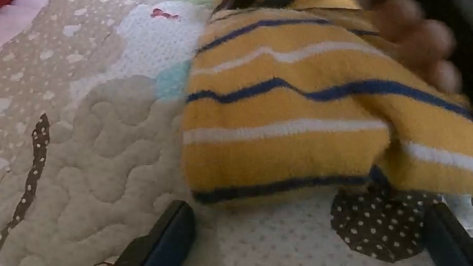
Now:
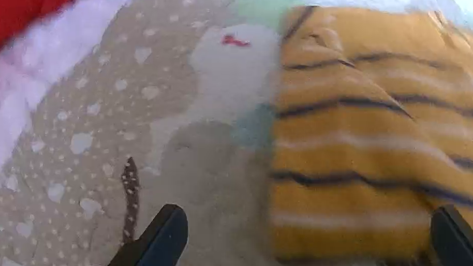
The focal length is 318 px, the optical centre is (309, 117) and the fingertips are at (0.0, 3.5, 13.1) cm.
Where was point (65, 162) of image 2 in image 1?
out of view
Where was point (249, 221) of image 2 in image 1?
[167, 173]
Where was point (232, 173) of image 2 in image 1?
[151, 124]
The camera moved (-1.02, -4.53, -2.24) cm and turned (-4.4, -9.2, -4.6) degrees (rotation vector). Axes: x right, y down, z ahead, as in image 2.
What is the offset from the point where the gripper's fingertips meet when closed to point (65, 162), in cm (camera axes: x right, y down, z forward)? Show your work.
In image 1: out of view, so can't triangulate
Depth by eye ≈ 15.1 cm
Right of the camera ≈ -14.9 cm
Down from the camera ≈ 2.8 cm
From the fingertips = (right, down, depth) − fingertips = (-14.9, 2.8, 15.1) − (0.0, 3.5, 13.1) = (-14.9, -0.7, 2.0) cm
Between the fingers? no
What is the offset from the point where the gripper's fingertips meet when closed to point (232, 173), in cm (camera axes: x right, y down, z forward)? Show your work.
In image 1: (151, 124)
Lens distortion: large, but it has little effect on this depth
Without the rotation = (151, 124) rotated by (4.4, 9.2, 4.6) degrees = (211, 90)
Shift in y = 90 − 173 = -83 px
Pixels from centre = 90 − 117 = -27 px
Depth = (focal length × move down − pixels from centre × move ahead) ÷ shift = (318 × (-4.53) − (-27) × (-2.24)) ÷ (-83) = (-1440.54 − 60.48) ÷ (-83) = -1501.02 ÷ (-83) = 18.1 cm
Right of the camera ≈ -4.5 cm
Down from the camera ≈ 3.3 cm
From the fingertips = (right, down, depth) − fingertips = (-4.5, 3.3, 18.1) − (0.0, 3.5, 13.1) = (-4.5, -0.2, 5.0) cm
Between the fingers? no
